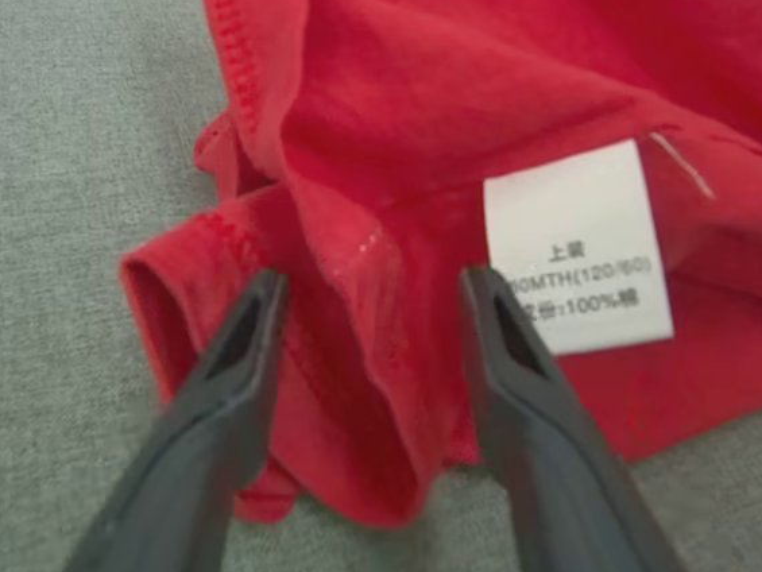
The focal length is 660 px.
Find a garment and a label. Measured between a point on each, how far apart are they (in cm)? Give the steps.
Garment: pixel (505, 0), depth ≈ 13.9 cm
Label: pixel (571, 232), depth ≈ 10.6 cm
Offset across the image ≈ 4.9 cm
Depth offset = 13.9 − 10.6 = 3.3 cm
Total distance = √(offset across the image² + depth offset²) = √(4.9² + 3.3²) = 5.9 cm
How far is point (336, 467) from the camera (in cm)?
11.5
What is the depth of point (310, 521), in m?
0.113
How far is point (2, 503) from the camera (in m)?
0.106
